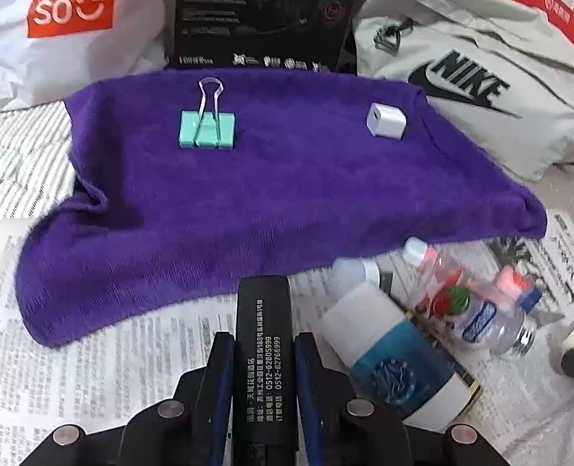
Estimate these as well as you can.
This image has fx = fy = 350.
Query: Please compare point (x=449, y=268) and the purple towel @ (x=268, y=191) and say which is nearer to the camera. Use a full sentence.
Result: Between point (x=449, y=268) and the purple towel @ (x=268, y=191), the one more in the foreground is point (x=449, y=268).
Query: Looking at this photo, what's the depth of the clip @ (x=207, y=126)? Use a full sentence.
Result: The clip @ (x=207, y=126) has a depth from the camera of 250 millimetres.
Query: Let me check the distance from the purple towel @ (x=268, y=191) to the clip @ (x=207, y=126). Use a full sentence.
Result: Taking depth into account, the purple towel @ (x=268, y=191) and the clip @ (x=207, y=126) are 75 millimetres apart.
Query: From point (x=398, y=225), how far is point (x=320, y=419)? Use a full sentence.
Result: Taking depth into account, point (x=398, y=225) and point (x=320, y=419) are 141 millimetres apart.
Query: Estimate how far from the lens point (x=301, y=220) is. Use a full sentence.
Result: Point (x=301, y=220) appears at a camera distance of 169 millimetres.
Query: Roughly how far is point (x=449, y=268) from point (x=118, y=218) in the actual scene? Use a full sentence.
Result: distance from point (x=449, y=268) to point (x=118, y=218) is roughly 182 millimetres
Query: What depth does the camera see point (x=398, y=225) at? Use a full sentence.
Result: Looking through the camera, point (x=398, y=225) is about 193 millimetres away.
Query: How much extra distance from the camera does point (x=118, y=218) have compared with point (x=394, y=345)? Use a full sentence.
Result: The range offset of point (x=118, y=218) beyond point (x=394, y=345) is 40 millimetres.
